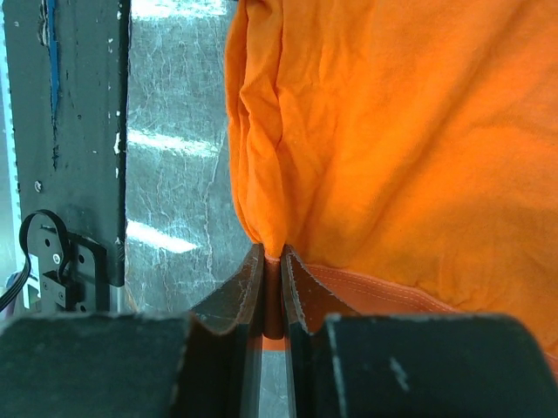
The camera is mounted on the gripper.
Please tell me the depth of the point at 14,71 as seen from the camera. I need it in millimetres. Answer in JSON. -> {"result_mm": 240}
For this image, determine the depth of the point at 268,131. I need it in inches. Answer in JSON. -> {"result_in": 5.3}
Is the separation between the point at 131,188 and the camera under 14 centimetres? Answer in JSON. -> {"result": false}
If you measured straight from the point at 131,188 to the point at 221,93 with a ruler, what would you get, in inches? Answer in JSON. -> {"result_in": 3.5}
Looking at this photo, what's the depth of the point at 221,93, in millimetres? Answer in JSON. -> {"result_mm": 168}
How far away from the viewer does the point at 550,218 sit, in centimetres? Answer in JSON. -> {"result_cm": 11.2}
